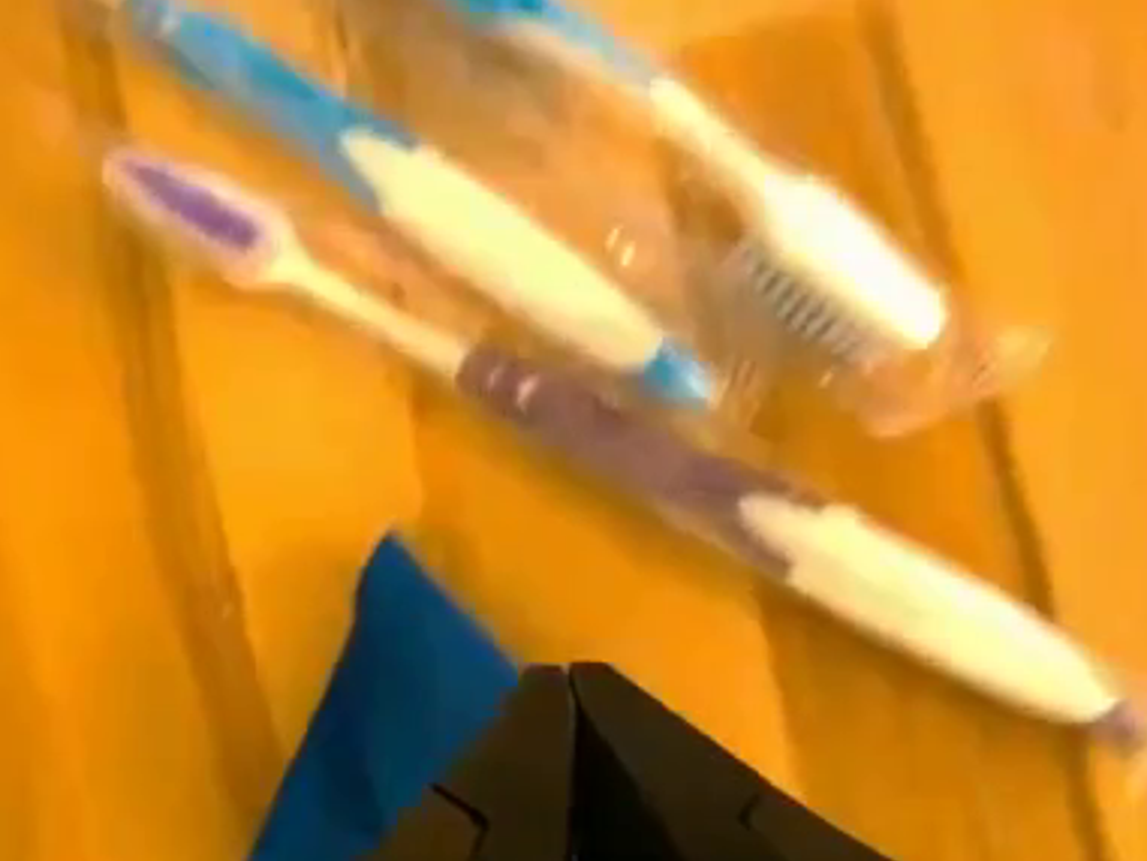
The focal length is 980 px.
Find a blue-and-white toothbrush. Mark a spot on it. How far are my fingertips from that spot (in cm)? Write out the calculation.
Where the fingertips would meet: at (583, 695), depth ≈ 10.9 cm
Blue-and-white toothbrush: at (492, 245), depth ≈ 15.3 cm
Ahead = object depth - fingertip depth = 15.3 - 10.9 = 4.4 cm
Right of the fingertips ≈ -1.0 cm
Down from the fingertips ≈ -6.3 cm
Straight-line distance = sqrt(ahead^2 + right^2 + down^2) = sqrt(4.4^2 + (-1.0)^2 + (-6.3)^2) = 7.7 cm
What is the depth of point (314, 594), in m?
0.17
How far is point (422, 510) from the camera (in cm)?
16.3
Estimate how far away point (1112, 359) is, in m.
0.14
